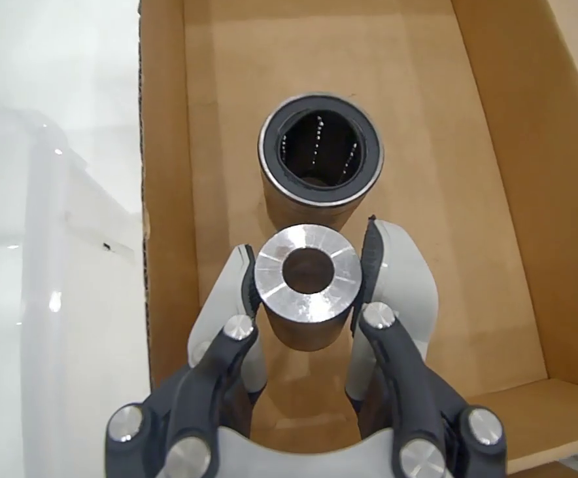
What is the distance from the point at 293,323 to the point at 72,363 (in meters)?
0.150

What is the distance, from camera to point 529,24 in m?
0.161

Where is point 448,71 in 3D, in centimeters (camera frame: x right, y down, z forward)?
(11.3, -12.0, 21.1)

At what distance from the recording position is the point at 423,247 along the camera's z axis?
0.608 feet

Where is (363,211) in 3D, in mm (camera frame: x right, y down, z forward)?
(45, -17, 190)

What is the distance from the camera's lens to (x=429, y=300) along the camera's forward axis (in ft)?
0.311

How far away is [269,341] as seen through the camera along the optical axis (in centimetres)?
17.5

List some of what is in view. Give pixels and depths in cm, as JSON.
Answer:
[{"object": "upright black-rimmed bearing", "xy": [304, 209], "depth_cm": 12.3}]

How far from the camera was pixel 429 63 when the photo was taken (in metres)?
0.213

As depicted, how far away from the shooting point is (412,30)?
218mm

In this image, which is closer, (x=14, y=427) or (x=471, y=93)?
(x=14, y=427)

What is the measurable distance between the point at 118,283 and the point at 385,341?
0.164m

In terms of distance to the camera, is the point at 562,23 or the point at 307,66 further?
the point at 307,66

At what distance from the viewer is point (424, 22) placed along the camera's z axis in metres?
0.220

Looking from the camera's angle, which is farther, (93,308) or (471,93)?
(471,93)

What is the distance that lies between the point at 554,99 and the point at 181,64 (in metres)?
0.219

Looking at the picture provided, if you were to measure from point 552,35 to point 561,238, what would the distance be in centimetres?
11.0

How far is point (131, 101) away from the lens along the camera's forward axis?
213 mm
